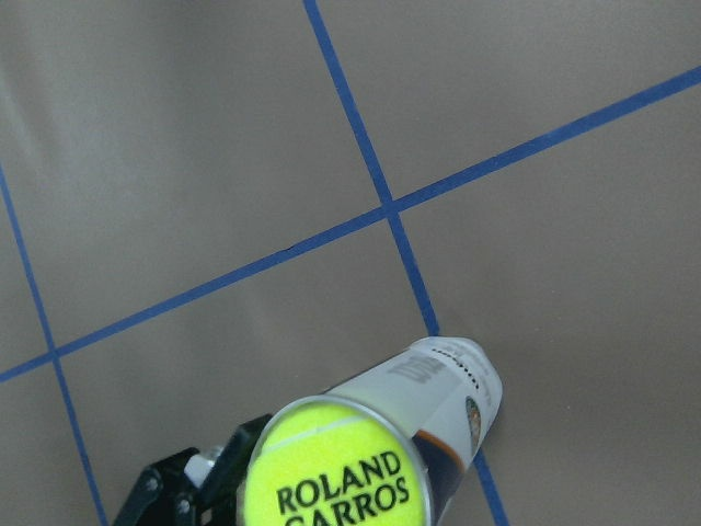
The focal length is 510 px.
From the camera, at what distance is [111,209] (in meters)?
0.50

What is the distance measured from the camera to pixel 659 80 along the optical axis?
12.71 inches

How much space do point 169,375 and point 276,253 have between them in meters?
0.17

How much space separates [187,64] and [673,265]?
0.42 meters

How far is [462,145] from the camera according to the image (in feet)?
1.21

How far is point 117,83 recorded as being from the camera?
0.48 meters

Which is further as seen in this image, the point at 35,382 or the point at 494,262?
the point at 35,382

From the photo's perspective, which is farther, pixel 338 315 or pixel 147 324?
pixel 147 324

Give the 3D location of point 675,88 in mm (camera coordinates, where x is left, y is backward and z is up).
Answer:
(-206, -320, 110)

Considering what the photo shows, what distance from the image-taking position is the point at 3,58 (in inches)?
21.31

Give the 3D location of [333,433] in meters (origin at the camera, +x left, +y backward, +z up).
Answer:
(0.005, -0.146, -0.050)

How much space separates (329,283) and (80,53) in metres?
0.35

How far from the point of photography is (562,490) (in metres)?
0.36

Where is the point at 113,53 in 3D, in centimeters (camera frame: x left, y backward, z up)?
(22.8, -48.5, 20.0)

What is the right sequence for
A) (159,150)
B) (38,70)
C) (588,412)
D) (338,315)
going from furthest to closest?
(38,70)
(159,150)
(338,315)
(588,412)

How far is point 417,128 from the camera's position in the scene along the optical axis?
0.38 metres

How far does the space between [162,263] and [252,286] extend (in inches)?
3.92

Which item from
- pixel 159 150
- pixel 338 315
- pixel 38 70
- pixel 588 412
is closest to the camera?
pixel 588 412

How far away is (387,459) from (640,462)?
279 millimetres

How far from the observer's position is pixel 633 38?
0.33m

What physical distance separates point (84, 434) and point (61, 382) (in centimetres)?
6.0

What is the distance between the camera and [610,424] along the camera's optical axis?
342 mm
